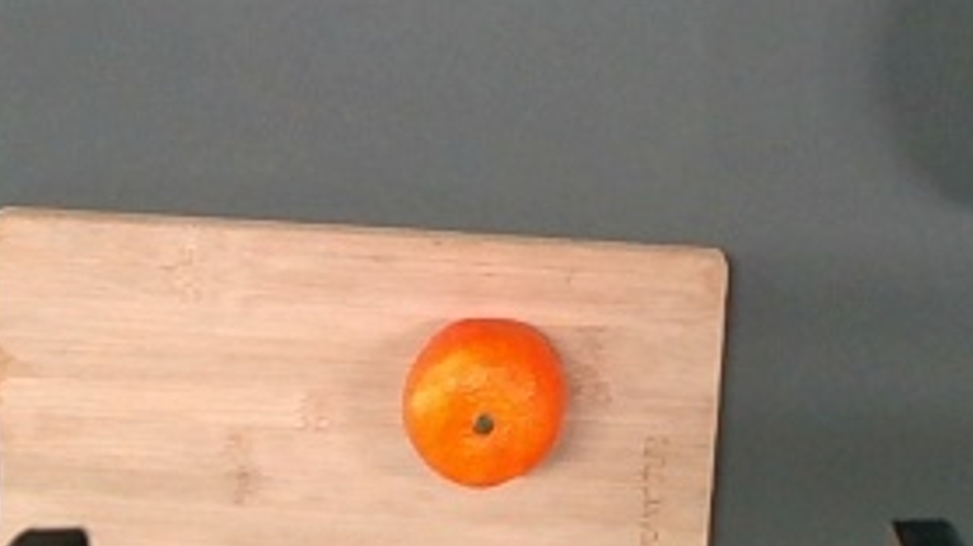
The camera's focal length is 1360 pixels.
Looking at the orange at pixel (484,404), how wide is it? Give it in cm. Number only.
6.7
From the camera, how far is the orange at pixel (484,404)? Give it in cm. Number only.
55.3
